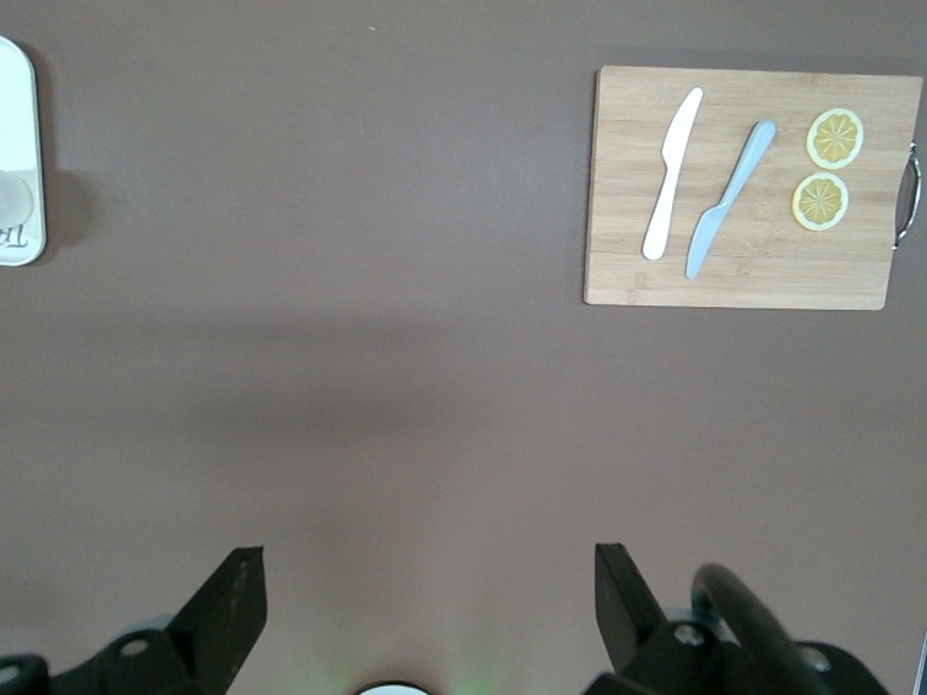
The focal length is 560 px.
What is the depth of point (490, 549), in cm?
66.0
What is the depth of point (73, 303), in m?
0.592
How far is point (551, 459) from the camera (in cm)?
64.1
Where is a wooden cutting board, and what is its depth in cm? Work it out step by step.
Pixel: (764, 264)
Opposite edges: (591, 184), (897, 195)
Size in pixels = sqrt((897 - 591)**2 + (195 - 184)**2) = 306 px
Real size ~ 32.7 cm
Depth = focal length * real size / size in pixels = 560 * 32.7 / 306 = 59.8 cm
